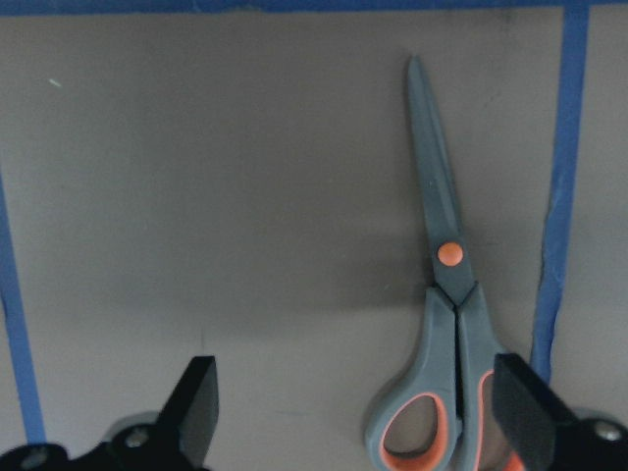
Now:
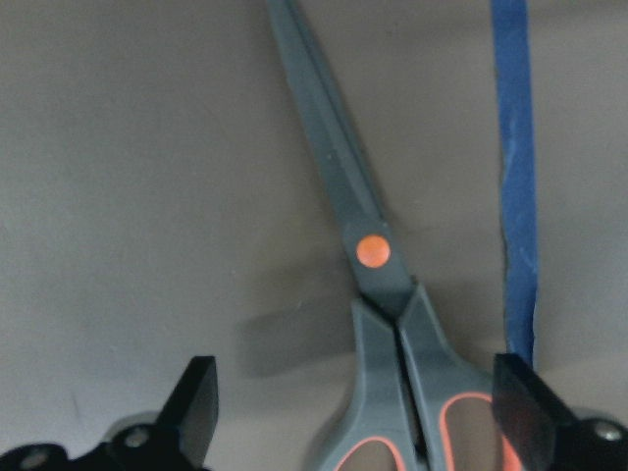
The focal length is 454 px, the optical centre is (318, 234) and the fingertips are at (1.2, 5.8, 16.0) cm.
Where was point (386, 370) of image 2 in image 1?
[445, 342]
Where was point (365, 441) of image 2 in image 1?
[421, 395]
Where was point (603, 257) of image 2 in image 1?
[611, 283]
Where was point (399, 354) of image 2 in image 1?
[456, 333]
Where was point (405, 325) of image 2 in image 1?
[464, 311]
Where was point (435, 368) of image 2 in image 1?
[480, 347]
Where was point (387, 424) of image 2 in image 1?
[439, 384]
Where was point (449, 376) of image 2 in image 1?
[489, 355]
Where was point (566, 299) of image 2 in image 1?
[582, 312]
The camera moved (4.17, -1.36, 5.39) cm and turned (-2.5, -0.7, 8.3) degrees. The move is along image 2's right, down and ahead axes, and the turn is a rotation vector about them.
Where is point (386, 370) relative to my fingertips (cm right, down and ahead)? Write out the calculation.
In image 1: (445, 342)
Lens distortion: small
Without the rotation = (445, 342) rotated by (2.5, 0.7, -8.3) degrees = (463, 302)
Shift in x = 463 - 386 = 77 px
Pixels from centre = 463 - 318 = 145 px
Depth = (focal length × move right - pixels from centre × move ahead) / shift = (454 × 4.17 - 145 × 5.39) / 77 = (1893.18 - 781.55) / 77 = 1111.63 / 77 = 14.4 cm
Right of the camera = (x - centre x) × depth / focal length = (386 - 318) × 14.4 / 454 = 2.2 cm
Down from the camera = (y - centre y) × depth / focal length = (370 - 234) × 14.4 / 454 = 4.3 cm
From the fingertips = (right, down, depth) - fingertips = (2.2, 4.3, 14.4) - (1.2, 5.8, 16.0) = (1.0, -1.5, -1.6) cm
Between the fingers? maybe
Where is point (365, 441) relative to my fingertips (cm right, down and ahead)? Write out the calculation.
In image 1: (421, 395)
Lens distortion: small
Without the rotation = (421, 395) rotated by (2.5, 0.7, -8.3) degrees = (446, 357)
Shift in y = 357 - 441 = -84 px
Pixels from centre = 357 - 234 = 123 px
Depth = (focal length × move down - pixels from centre × move ahead) / shift = (454 × (-1.36) - 123 × 5.39) / (-84) = (-617.44 - 662.97) / (-84) = -1280.41 / (-84) = 15.2 cm
Right of the camera = (x - centre x) × depth / focal length = (365 - 318) × 15.2 / 454 = 1.6 cm
Down from the camera = (y - centre y) × depth / focal length = (441 - 234) × 15.2 / 454 = 6.9 cm
From the fingertips = (right, down, depth) - fingertips = (1.6, 6.9, 15.2) - (1.2, 5.8, 16.0) = (0.4, 1.1, -0.8) cm
Between the fingers? yes
